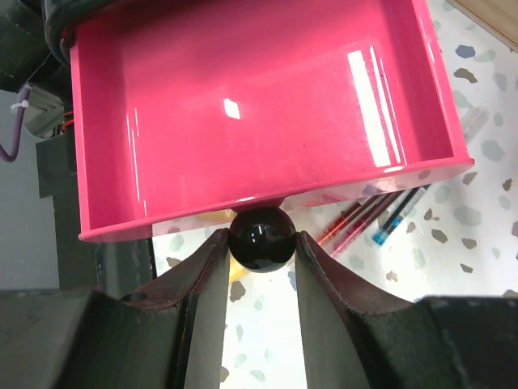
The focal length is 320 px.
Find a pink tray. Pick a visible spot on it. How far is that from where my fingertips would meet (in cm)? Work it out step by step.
Where the fingertips would meet: pixel (262, 237), depth ≈ 14.9 cm
Pink tray: pixel (220, 104), depth ≈ 17.9 cm
Forward = object depth − fingertip depth = 17.9 − 14.9 = 3.0 cm
Right of the fingertips ≈ -2.4 cm
Down from the fingertips ≈ -7.1 cm
Total distance = √(forward² + right² + down²) = √(3.0² + (-2.4)² + (-7.1)²) = 8.1 cm
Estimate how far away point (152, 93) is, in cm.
18.9
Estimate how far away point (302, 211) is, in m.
0.292
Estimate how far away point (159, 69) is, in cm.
18.9
